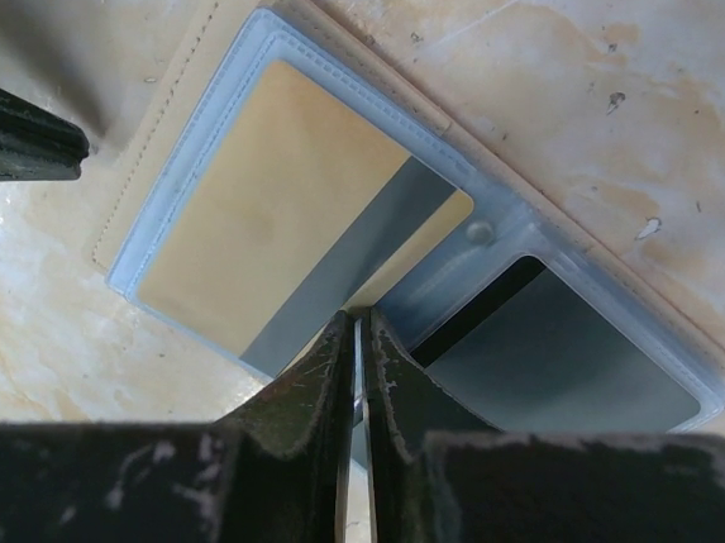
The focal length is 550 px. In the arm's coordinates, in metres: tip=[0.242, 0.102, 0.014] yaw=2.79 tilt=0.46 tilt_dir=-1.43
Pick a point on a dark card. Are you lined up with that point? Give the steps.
Dark card: pixel (559, 367)
Where the gripper would land: (363, 309)
Error right in the picture ≈ 0.052 m
Error up in the picture ≈ 0.002 m
Picture right, in the arm's axes = (cos(yaw), sin(yaw)) = (cos(2.79), sin(2.79)) = (-0.939, 0.344)
Picture up, in the arm's axes = (-sin(yaw), cos(yaw)) = (-0.344, -0.939)
Move = error right × picture right + error up × picture up = 0.052 × (-0.939, 0.344) + 0.002 × (-0.344, -0.939) = (-0.050, 0.016) m
Goal = tip + move = (0.242, 0.102) + (-0.050, 0.016) = (0.192, 0.118) m
Length of the move = √((-0.050)² + 0.016²) = 0.052 m
Lined up (within 0.02 m)? 0.052 ≥ 0.02, so no
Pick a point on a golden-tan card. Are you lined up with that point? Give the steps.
Golden-tan card: pixel (268, 215)
Where the gripper would land: (363, 309)
Error right in the picture ≈ -0.021 m
Error up in the picture ≈ 0.032 m
Picture right, in the arm's axes = (cos(yaw), sin(yaw)) = (cos(2.79), sin(2.79)) = (-0.939, 0.344)
Picture up, in the arm's axes = (-sin(yaw), cos(yaw)) = (-0.344, -0.939)
Move = error right × picture right + error up × picture up = -0.021 × (-0.939, 0.344) + 0.032 × (-0.344, -0.939) = (0.009, -0.037) m
Goal = tip + move = (0.242, 0.102) + (0.009, -0.037) = (0.251, 0.065) m
Length of the move = √(0.009² + (-0.037)²) = 0.038 m
Lined up (within 0.02 m)? 0.038 ≥ 0.02, so no
